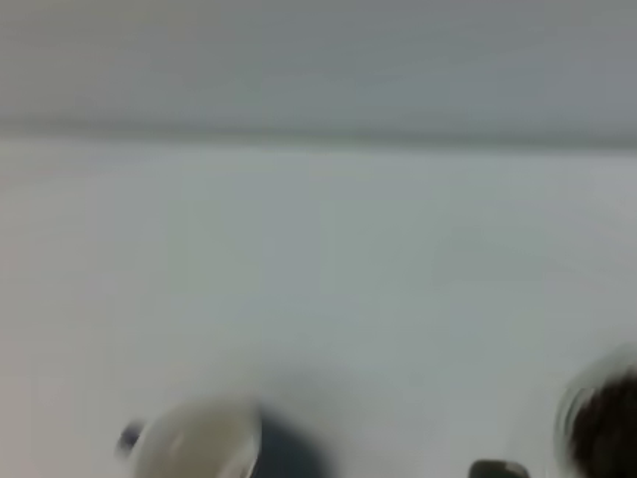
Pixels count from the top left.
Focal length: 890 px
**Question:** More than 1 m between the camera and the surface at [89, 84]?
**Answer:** No.

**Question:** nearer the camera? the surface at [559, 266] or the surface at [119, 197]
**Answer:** The surface at [559, 266].

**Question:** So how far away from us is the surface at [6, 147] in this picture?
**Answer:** Around 0.857 m.

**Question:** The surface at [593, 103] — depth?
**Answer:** Around 0.560 m.

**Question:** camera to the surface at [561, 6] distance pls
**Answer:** Around 0.501 m.

